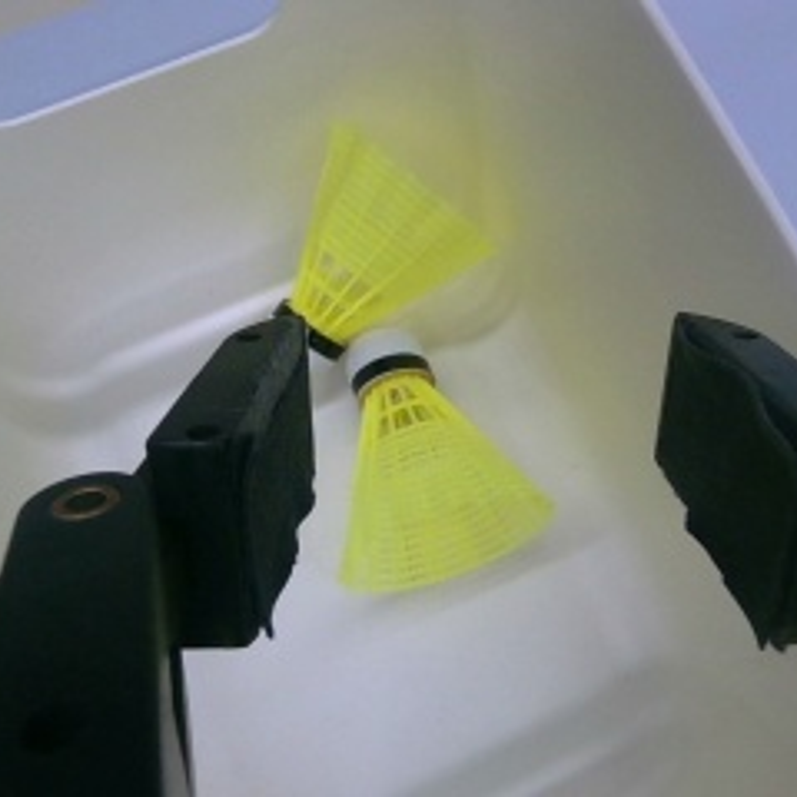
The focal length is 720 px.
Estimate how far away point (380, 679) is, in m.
0.234
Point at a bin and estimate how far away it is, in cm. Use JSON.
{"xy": [1, 277], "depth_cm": 21.4}
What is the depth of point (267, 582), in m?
0.083
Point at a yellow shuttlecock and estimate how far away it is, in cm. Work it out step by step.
Pixel: (393, 240)
Edges: (323, 174), (407, 302)
Span in the image = √((407 − 323)² + (302 − 174)²) = 153 px
Actual span ≈ 4.6 cm
Distance from the camera = focal length × actual span ÷ span in the image = 720 × 4.6 ÷ 153 = 21.6 cm
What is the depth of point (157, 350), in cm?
25.2
